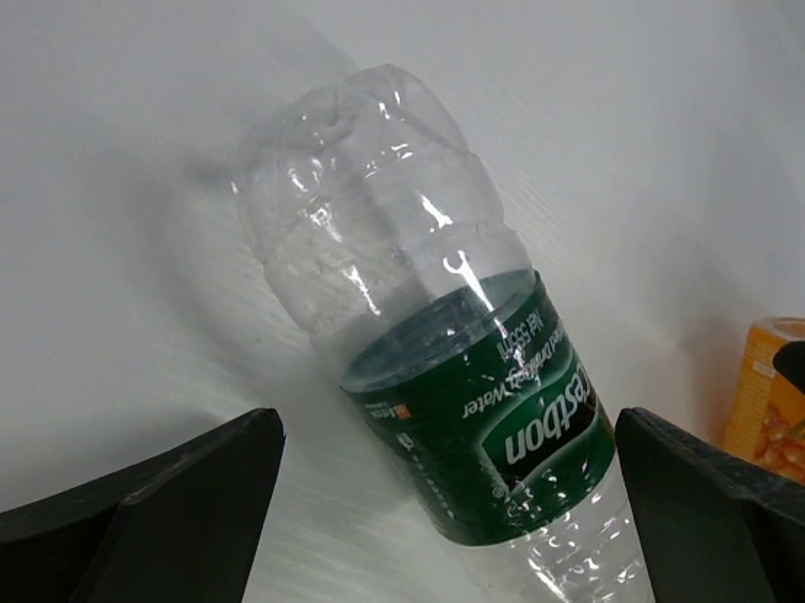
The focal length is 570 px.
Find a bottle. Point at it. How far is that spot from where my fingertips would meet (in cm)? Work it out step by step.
Where the fingertips would meet: pixel (446, 419), depth ≈ 14.9 cm
Bottle: pixel (388, 253), depth ≈ 14.2 cm
Forward = object depth - fingertip depth = 14.2 - 14.9 = -0.7 cm
Right of the fingertips ≈ -1.4 cm
Down from the fingertips ≈ -4.2 cm
Straight-line distance = √(forward² + right² + down²) = √((-0.7)² + (-1.4)² + (-4.2)²) = 4.5 cm
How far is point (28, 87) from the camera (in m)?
0.14
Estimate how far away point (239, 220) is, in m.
0.16
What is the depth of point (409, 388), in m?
0.14
